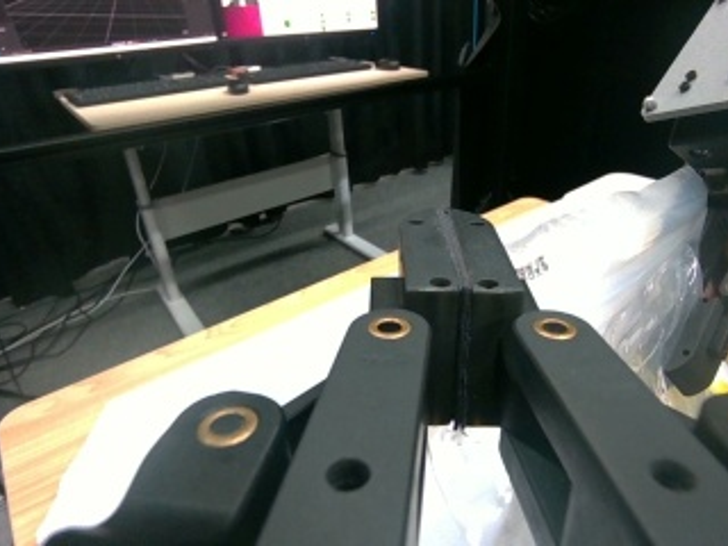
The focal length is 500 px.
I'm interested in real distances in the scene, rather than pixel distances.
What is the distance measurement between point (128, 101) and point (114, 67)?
686 millimetres

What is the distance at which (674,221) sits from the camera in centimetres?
21.8

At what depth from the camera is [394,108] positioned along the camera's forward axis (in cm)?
272.2

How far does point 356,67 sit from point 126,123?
839 millimetres

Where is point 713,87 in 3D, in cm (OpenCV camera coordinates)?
(15.6, -8.3, 20.6)

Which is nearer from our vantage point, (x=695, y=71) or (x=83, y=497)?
(x=695, y=71)

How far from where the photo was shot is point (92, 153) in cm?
104.1

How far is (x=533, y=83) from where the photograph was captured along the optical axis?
1482 mm

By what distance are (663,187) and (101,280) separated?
7.243 ft

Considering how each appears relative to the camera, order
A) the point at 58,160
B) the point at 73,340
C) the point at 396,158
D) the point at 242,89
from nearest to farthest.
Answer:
the point at 58,160
the point at 242,89
the point at 73,340
the point at 396,158

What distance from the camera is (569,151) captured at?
1440 millimetres

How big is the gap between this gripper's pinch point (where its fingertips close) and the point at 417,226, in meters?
0.012

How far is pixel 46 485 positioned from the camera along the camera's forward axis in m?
0.409

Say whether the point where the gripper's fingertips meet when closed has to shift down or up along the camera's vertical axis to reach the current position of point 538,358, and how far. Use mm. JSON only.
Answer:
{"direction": "down", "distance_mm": 17}

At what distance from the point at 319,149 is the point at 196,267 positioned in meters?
0.772

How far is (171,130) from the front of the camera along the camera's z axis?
1.121 m

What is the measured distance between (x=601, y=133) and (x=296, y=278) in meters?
1.208

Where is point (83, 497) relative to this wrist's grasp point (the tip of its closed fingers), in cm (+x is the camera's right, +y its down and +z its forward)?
(-21.7, 16.7, 26.9)

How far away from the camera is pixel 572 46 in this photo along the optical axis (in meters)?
1.326

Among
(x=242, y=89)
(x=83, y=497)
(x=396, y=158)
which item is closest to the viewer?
(x=83, y=497)

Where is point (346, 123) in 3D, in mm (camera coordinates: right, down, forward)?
(-83, -773, 2579)

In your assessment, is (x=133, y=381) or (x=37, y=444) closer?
(x=37, y=444)

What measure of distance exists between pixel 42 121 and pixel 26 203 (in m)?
0.301

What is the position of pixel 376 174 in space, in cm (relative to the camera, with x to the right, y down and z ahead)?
(7.7, -56.4, 282.4)

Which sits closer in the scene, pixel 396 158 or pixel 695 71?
pixel 695 71

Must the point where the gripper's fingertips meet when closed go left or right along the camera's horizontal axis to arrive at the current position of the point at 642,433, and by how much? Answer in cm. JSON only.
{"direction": "right", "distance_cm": 1.7}

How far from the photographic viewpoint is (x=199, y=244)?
2.274 meters
